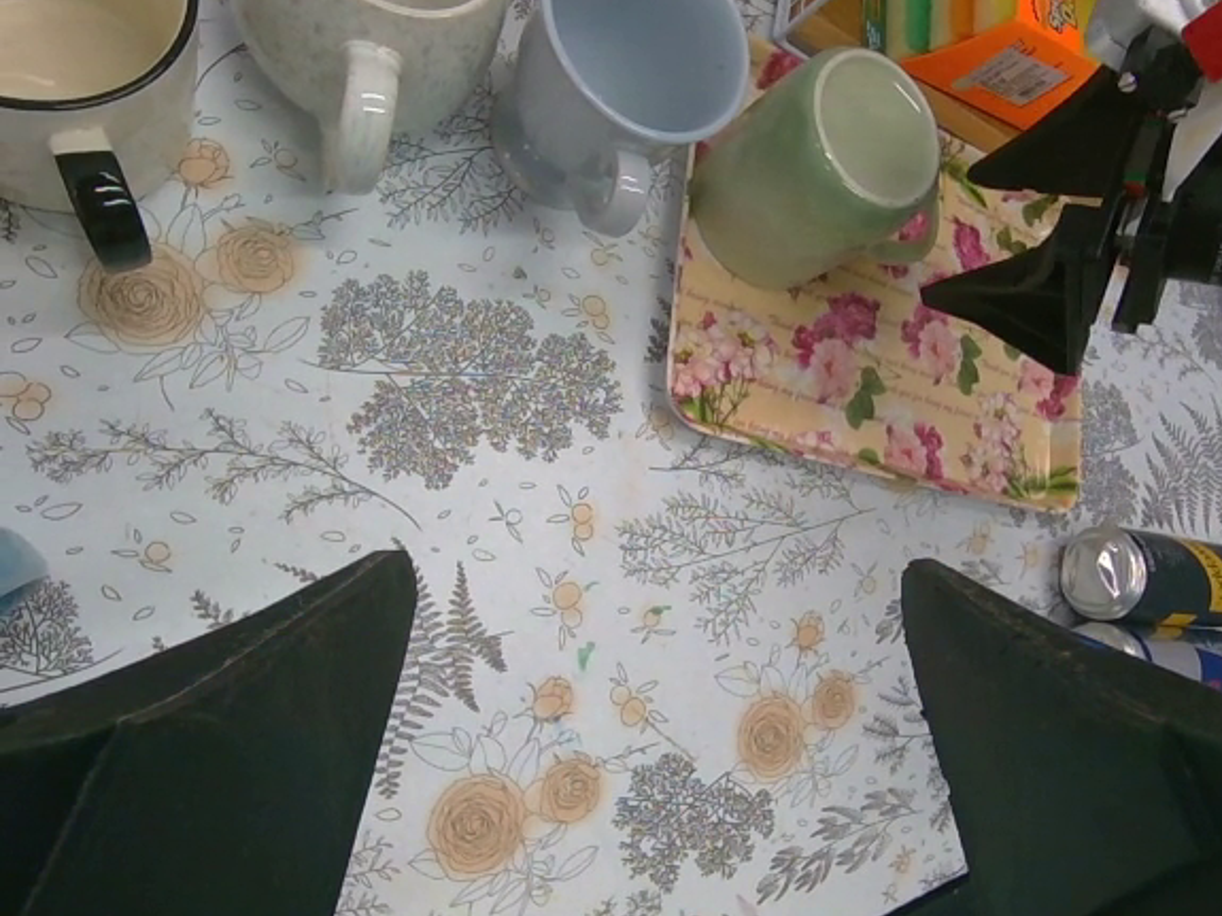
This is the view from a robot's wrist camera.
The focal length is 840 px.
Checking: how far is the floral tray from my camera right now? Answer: about 44.6 centimetres
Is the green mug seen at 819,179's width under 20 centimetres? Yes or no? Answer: yes
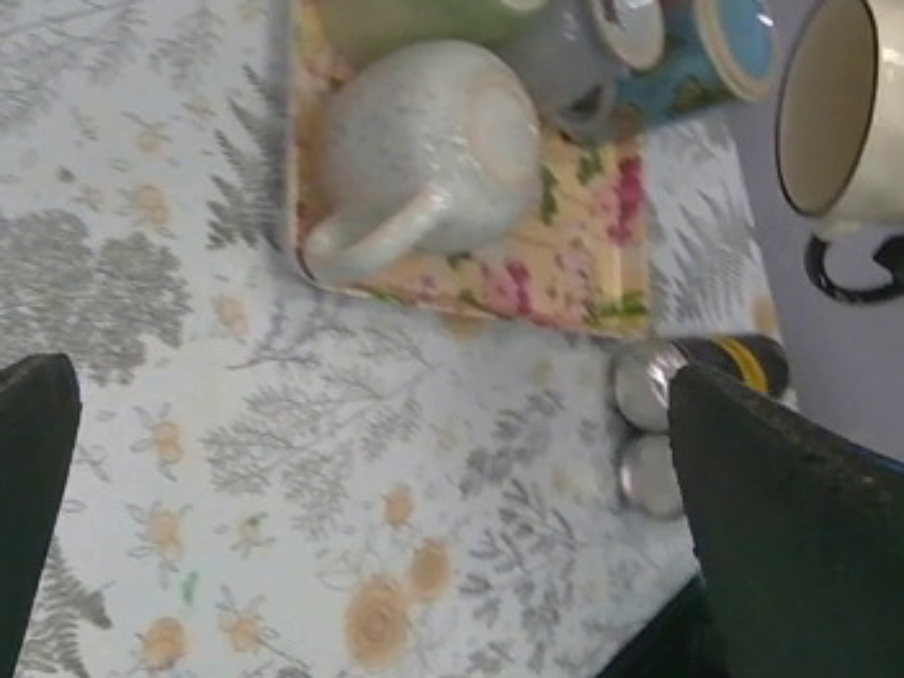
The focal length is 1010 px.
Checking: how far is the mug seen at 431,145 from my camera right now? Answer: about 42.0 centimetres
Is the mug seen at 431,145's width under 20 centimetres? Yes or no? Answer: yes
